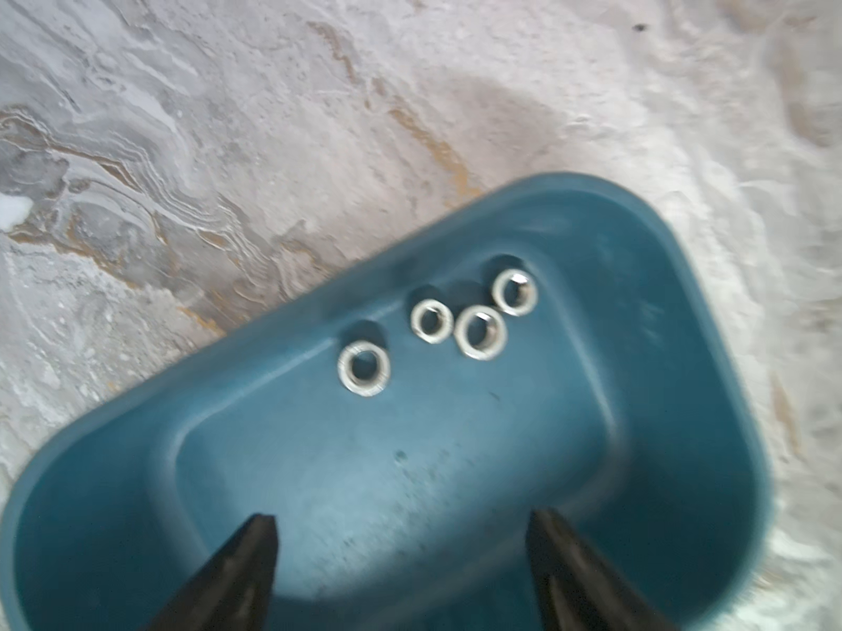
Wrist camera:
Prompt: gap between jaw tips and the storage box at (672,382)? I need it in cm. No need to be exact. Format: JSON
Response: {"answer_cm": 12}

